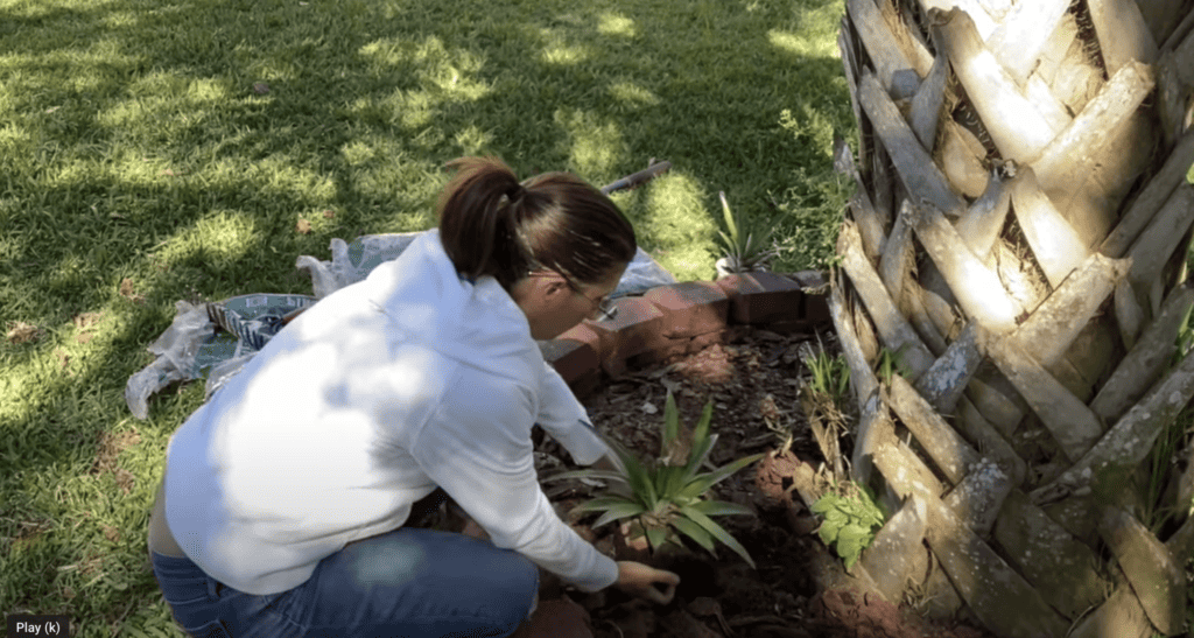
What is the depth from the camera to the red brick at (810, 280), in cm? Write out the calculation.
Opposite edges: (787, 275), (828, 275)
Real size across the view ≈ 13.8 cm
Size in the image = 828 − 787 = 41 px
Focal length ≈ 930 px
Depth = focal length × real size / size in the image = 930 × 13.8 / 41 = 313.0 cm
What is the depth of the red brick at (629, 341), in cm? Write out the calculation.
Opposite edges: (600, 360), (663, 312)
Real size across the view ≈ 24.8 cm
Size in the image = √((663 − 600)² + (360 − 312)²) = 79 px
Depth = focal length × real size / size in the image = 930 × 24.8 / 79 = 291.9 cm
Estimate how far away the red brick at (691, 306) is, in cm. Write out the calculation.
Opposite edges: (644, 297), (722, 291)
Real size across the view ≈ 25.2 cm
Size in the image = √((722 − 644)² + (297 − 291)²) = 78 px
Depth = focal length × real size / size in the image = 930 × 25.2 / 78 = 300.5 cm
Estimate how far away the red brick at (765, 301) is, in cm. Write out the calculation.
Opposite edges: (728, 301), (802, 293)
Real size across the view ≈ 24.7 cm
Size in the image = √((802 − 728)² + (301 − 293)²) = 74 px
Depth = focal length × real size / size in the image = 930 × 24.7 / 74 = 310.4 cm
